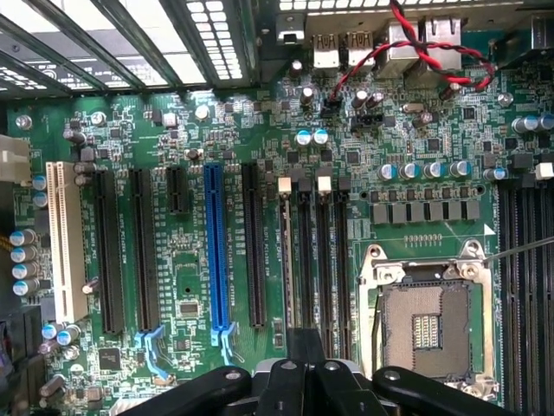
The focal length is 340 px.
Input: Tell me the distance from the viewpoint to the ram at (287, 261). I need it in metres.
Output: It's about 0.192 m away.
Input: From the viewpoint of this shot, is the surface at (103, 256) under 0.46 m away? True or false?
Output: true
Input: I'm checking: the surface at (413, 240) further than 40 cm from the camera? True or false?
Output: false
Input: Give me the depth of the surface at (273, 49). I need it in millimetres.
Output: Estimated at 183 mm.
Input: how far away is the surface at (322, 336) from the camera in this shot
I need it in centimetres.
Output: The camera is 19.3 cm from the surface at (322, 336).
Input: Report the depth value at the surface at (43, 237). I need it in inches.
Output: 7.5 in.
